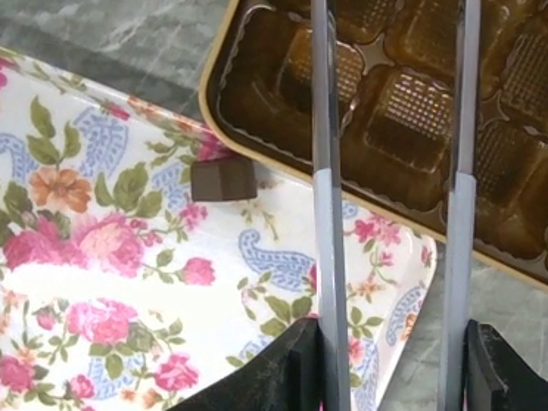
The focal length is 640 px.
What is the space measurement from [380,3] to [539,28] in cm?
6.2

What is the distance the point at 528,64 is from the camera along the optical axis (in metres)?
0.241

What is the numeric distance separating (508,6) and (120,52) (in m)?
0.156

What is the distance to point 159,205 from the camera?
29.0cm

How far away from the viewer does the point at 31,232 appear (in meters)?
0.303

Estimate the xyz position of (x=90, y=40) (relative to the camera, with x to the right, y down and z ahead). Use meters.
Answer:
(-0.071, -0.066, 0.286)

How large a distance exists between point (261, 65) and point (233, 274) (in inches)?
3.80

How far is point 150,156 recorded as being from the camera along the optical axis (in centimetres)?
28.7

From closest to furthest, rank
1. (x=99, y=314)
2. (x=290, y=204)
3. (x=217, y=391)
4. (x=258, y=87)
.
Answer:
(x=217, y=391)
(x=258, y=87)
(x=290, y=204)
(x=99, y=314)

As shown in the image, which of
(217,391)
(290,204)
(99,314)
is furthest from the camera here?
(99,314)

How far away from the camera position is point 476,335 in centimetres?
12.3

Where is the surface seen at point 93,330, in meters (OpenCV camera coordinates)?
(-0.078, 0.057, 0.308)

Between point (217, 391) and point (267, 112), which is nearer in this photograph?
point (217, 391)

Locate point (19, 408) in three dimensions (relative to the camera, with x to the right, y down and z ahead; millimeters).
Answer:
(-115, 95, 323)

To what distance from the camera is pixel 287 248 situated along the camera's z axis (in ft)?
0.933

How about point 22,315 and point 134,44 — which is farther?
point 22,315

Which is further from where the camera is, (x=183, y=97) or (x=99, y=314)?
(x=99, y=314)

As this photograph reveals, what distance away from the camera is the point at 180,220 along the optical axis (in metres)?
0.290

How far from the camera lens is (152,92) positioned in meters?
0.285

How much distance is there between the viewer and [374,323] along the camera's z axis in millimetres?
285

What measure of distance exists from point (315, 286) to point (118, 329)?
91 mm

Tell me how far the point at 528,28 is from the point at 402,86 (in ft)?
0.175

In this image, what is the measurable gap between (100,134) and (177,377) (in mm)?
112
